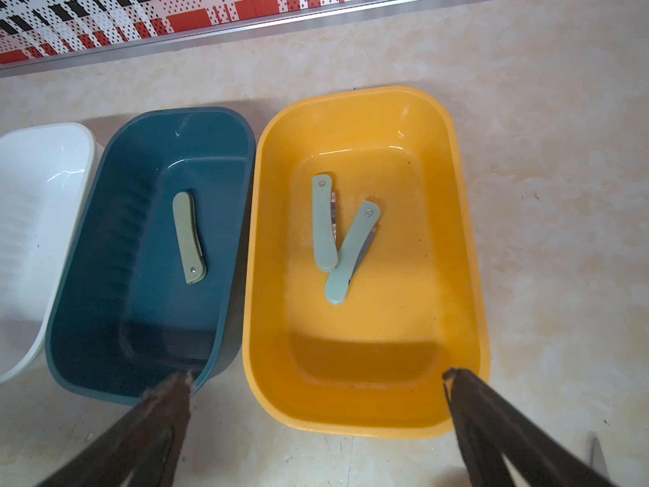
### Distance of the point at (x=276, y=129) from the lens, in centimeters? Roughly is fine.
The estimated depth of the point at (x=276, y=129) from the camera is 25 cm.

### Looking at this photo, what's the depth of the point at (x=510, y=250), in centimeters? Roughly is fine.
The point at (x=510, y=250) appears at a camera distance of 25 cm.

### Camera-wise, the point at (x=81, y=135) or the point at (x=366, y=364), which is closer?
Of the point at (x=81, y=135) and the point at (x=366, y=364), the camera is closer to the point at (x=366, y=364).

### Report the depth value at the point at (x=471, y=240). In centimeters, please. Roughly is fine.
In camera coordinates, the point at (x=471, y=240) has a depth of 20 cm.

